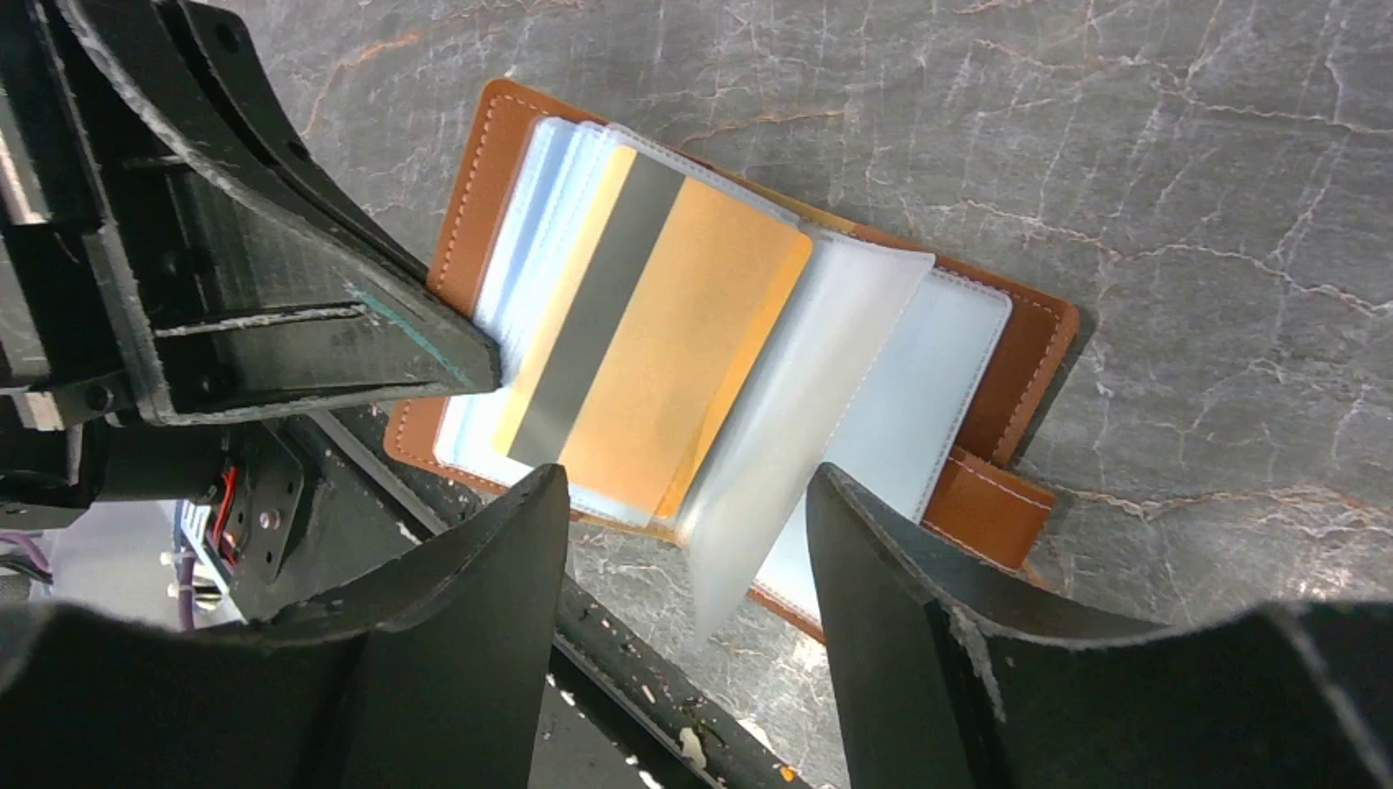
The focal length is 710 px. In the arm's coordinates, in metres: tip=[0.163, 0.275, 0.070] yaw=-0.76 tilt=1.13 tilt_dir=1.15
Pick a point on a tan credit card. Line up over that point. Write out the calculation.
Tan credit card: pixel (684, 267)
Where the gripper would land: (769, 481)
Offset right in the image: about -0.009 m
Offset up in the image: about 0.051 m
Image right, in the arm's axes = (cos(yaw), sin(yaw)) = (cos(-0.76), sin(-0.76)) = (0.725, -0.689)
Image up, in the arm's axes = (-sin(yaw), cos(yaw)) = (0.689, 0.725)
Move = offset right * image right + offset up * image up = -0.009 * (0.725, -0.689) + 0.051 * (0.689, 0.725) = (0.029, 0.043) m
Goal = tip + move = (0.163, 0.275) + (0.029, 0.043) = (0.192, 0.318) m
Length of the move = sqrt(0.029^2 + 0.043^2) = 0.052 m
Already lined up (within 0.02 m)? 0.052 >= 0.02, so no
